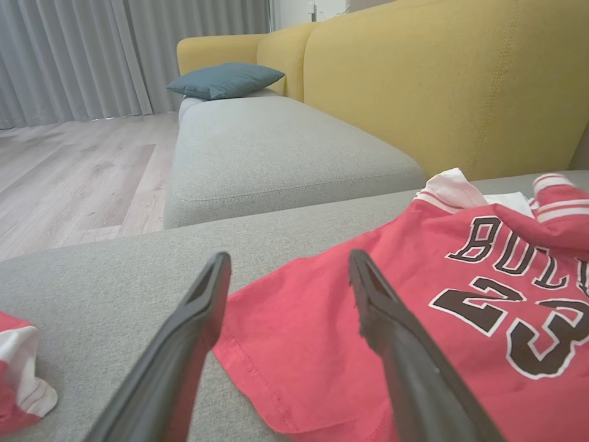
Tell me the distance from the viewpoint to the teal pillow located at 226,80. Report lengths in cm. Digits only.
152.6
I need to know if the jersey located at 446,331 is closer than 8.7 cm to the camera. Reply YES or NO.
NO
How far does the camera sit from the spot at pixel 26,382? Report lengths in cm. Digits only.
16.4
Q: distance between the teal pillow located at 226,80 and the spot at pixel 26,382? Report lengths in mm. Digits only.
1591
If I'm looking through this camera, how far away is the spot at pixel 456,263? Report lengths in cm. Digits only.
27.3
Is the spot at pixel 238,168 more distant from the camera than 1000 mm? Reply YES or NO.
NO
